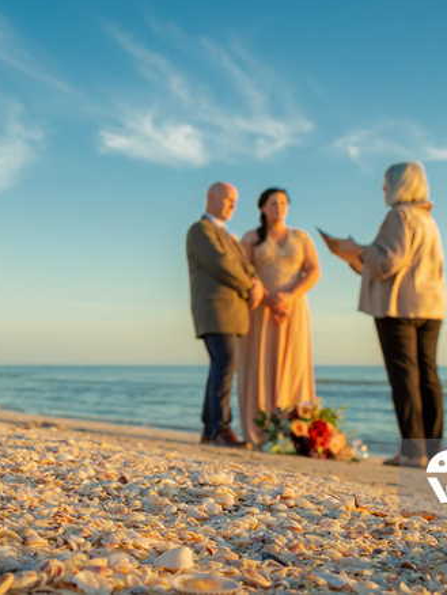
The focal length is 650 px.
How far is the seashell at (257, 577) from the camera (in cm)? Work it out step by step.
Opposite edges: (244, 571), (269, 587)
Real size ≈ 7.9 cm
Size in pixels = √((269 - 244)² + (587 - 571)²) = 30 px
Distance = focal length · real size / size in pixels = 650 · 7.9 / 30 = 171.2 cm
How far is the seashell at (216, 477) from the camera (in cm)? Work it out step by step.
Opposite edges: (200, 479), (233, 477)
Real size ≈ 15.5 cm
Size in pixels = √((233 - 200)² + (479 - 477)²) = 33 px
Distance = focal length · real size / size in pixels = 650 · 15.5 / 33 = 305.3 cm
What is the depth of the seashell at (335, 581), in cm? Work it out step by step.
Opposite edges: (314, 573), (354, 584)
Real size ≈ 11.3 cm
Size in pixels = √((354 - 314)² + (584 - 573)²) = 41 px
Distance = focal length · real size / size in pixels = 650 · 11.3 / 41 = 179.1 cm
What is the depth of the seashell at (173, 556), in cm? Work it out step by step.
Opposite edges: (153, 561), (192, 558)
Real size ≈ 10.7 cm
Size in pixels = √((192 - 153)² + (561 - 558)²) = 39 px
Distance = focal length · real size / size in pixels = 650 · 10.7 / 39 = 178.3 cm
